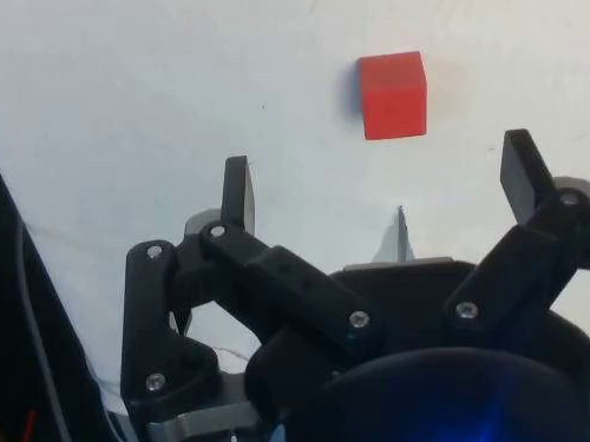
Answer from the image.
Which sits in front relative to the camera, the cube at (x=393, y=94) or the spot at (x=268, y=145)?
a) the spot at (x=268, y=145) b) the cube at (x=393, y=94)
b
Camera distance of the spot at (x=171, y=83)?
a) 88.6 cm b) 128.9 cm c) 60.9 cm d) 41.8 cm
c
Calculate the distance from the cube at (x=393, y=94) to the spot at (x=551, y=158).
a) 4.8 cm b) 2.4 cm c) 19.2 cm d) 9.7 cm
c
